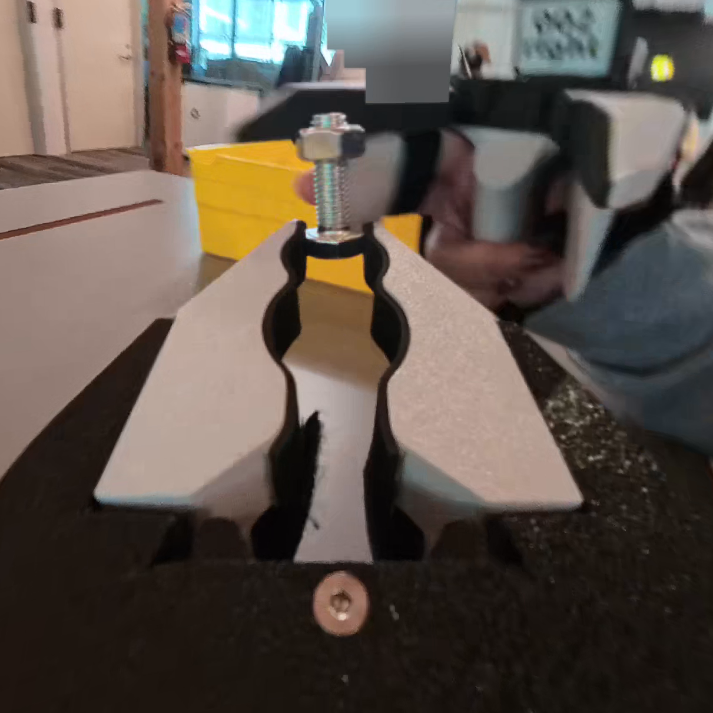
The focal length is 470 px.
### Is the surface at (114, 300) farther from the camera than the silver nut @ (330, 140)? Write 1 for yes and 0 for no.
1

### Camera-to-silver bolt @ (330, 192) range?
About 4.7in from the camera.

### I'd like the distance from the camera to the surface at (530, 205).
It's about 7.1in away.

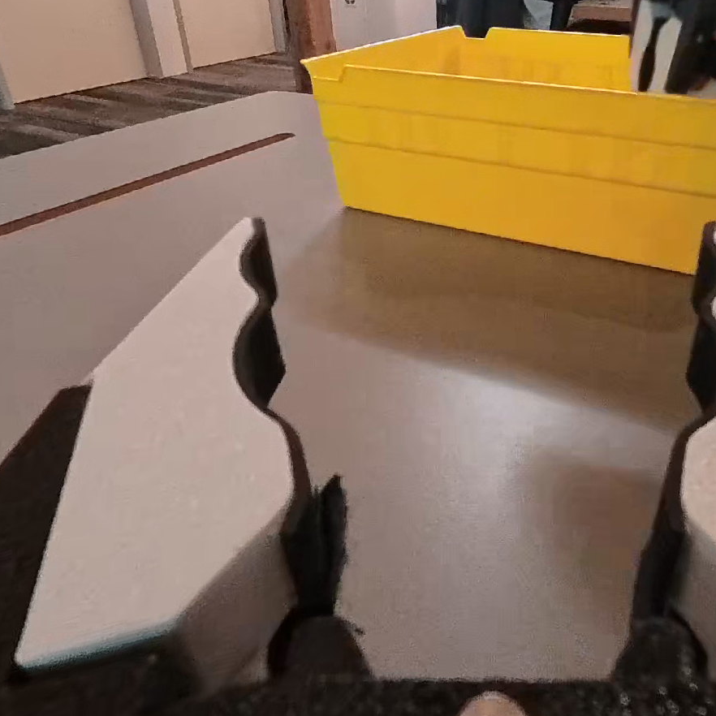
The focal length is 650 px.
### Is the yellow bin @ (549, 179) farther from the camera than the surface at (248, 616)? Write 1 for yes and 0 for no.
1

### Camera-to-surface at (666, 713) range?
About 2.0in from the camera.

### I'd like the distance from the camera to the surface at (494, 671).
It's about 7.1in away.

